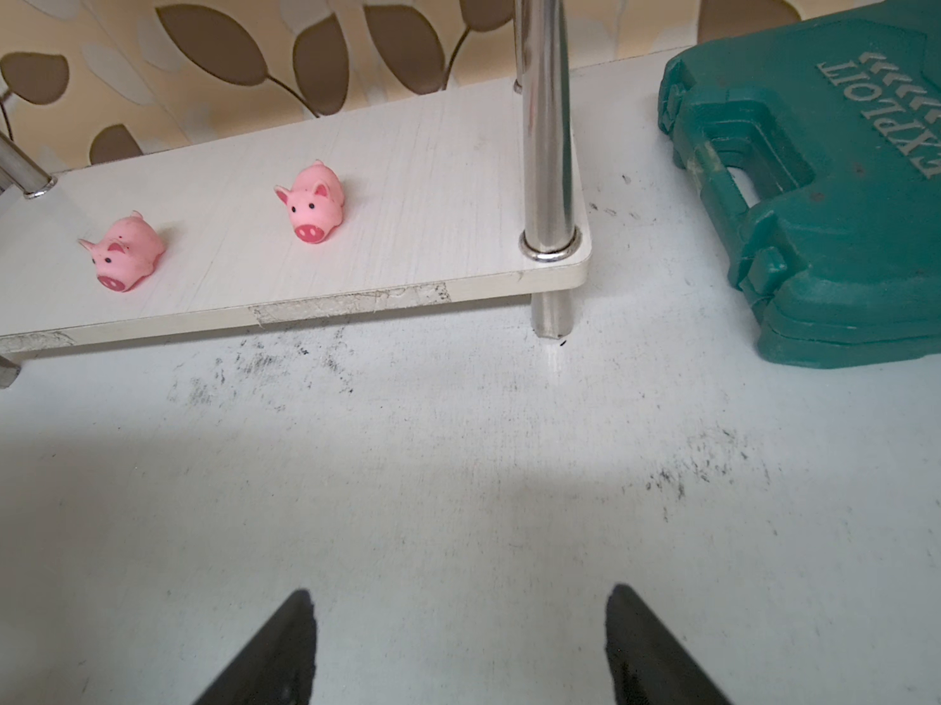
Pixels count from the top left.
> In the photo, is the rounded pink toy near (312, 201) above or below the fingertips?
Above
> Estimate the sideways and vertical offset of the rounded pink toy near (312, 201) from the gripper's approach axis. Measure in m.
Left 0.085 meters / up 0.060 meters
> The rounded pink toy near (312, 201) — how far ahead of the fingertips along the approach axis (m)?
0.207 meters
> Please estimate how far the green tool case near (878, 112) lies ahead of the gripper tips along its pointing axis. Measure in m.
0.202 meters
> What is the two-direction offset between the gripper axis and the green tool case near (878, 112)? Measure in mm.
Right 228 millimeters / up 103 millimeters
